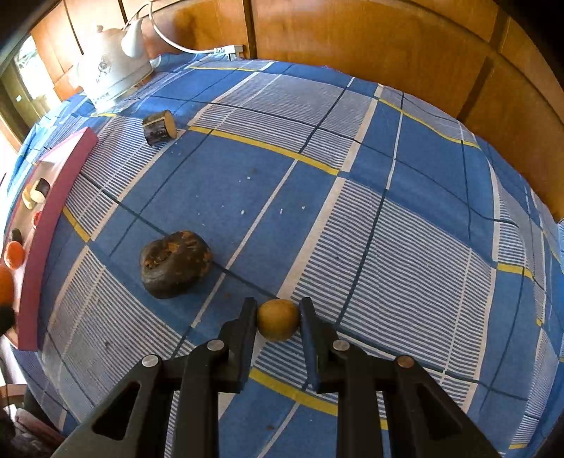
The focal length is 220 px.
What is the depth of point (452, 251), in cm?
13.4
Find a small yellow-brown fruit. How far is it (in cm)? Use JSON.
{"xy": [277, 320], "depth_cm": 10.7}
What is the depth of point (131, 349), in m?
0.112
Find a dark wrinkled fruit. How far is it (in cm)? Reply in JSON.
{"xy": [175, 263], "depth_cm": 10.8}
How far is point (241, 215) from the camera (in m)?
0.152
